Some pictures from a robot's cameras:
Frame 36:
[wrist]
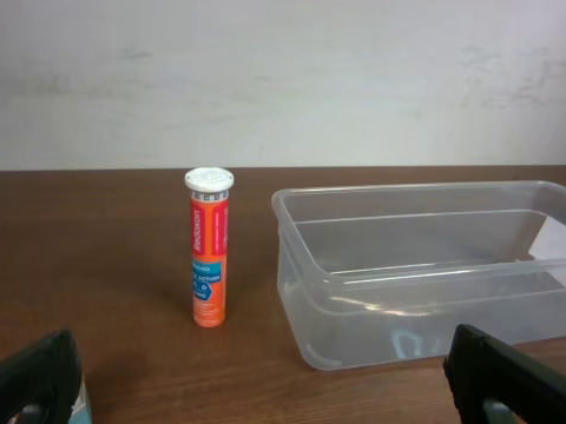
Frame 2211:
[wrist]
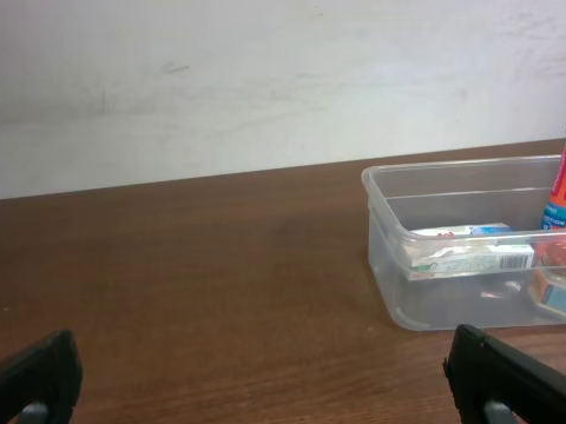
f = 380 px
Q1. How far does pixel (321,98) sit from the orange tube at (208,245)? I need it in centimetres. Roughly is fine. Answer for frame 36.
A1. About 41cm, straight-line.

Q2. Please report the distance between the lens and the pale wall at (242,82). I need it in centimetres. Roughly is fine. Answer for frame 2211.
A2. Depth: 57cm.

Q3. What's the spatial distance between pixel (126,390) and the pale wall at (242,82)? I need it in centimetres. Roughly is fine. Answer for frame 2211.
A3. roughly 44cm

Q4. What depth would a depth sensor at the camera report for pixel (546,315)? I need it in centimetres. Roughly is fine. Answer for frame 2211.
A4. Maybe 32cm.

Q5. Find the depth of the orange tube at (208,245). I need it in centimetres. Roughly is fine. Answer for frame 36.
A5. It's about 29cm away.

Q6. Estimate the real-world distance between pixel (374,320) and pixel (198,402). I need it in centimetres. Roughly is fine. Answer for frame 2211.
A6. 16cm or so.

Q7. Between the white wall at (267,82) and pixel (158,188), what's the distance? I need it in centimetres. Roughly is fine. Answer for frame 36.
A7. ~23cm

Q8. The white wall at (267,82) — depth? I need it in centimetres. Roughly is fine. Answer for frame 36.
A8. Depth: 59cm.

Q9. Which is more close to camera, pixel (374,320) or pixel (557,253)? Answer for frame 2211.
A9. The nearer one is pixel (557,253).

